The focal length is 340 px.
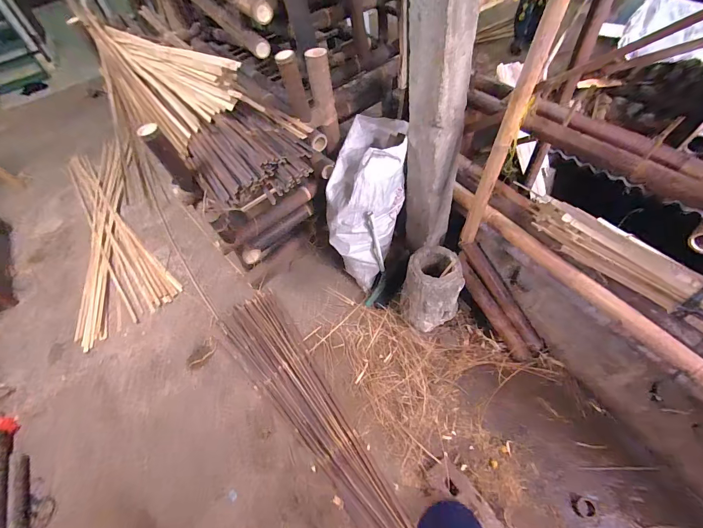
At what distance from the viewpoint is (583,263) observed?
118.2 cm

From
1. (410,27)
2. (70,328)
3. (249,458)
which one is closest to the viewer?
(410,27)

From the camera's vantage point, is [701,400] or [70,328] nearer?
[701,400]

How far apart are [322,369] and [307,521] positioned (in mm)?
562

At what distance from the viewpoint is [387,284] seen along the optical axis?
5.694 ft

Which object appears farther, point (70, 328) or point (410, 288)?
point (70, 328)

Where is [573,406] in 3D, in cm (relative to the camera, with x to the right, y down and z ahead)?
(90.0, 57.9, 138.6)

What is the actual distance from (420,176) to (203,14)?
194.5cm

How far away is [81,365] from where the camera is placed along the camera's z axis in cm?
171.1

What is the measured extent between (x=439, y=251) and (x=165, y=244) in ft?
5.631

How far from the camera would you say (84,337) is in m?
1.792

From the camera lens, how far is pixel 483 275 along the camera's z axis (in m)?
1.555

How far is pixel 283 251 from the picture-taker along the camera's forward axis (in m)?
1.953

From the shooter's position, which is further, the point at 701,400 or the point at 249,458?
the point at 249,458

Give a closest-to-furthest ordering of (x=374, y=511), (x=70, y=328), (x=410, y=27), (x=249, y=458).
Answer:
(x=410, y=27) → (x=374, y=511) → (x=249, y=458) → (x=70, y=328)

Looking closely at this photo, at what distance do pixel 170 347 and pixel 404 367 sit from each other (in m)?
1.175

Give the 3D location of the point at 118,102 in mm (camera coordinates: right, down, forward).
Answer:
(-1107, -769, 1622)

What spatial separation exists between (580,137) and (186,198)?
1341 millimetres

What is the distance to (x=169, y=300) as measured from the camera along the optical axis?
188.3cm

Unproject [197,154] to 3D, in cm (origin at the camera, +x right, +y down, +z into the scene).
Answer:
(-56.4, -40.1, 124.8)

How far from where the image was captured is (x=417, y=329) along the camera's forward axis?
64.00 inches

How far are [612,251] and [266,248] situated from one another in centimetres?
156.5

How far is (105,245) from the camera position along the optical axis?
2213mm
